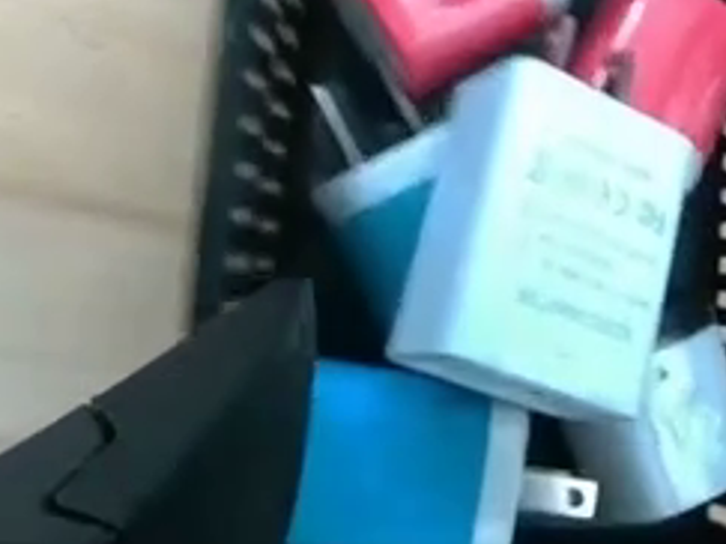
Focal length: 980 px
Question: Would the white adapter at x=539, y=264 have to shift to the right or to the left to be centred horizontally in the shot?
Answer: left

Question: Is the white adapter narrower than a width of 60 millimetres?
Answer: yes

